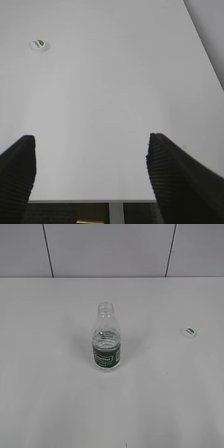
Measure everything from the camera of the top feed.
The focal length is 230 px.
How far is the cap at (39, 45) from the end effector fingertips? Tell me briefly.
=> The cap at (39, 45) sits 16.1 in from the gripper's fingertips.
